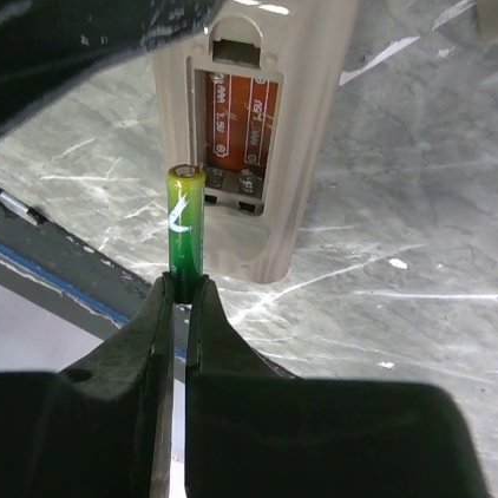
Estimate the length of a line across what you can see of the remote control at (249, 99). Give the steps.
Real span ≈ 4.6 cm
Edges: (155, 74), (326, 120)
Span in pixels = √((326 − 155)² + (120 − 74)²) = 177 px
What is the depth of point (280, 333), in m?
0.277
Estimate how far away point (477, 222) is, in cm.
15.8
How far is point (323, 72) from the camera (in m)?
0.110
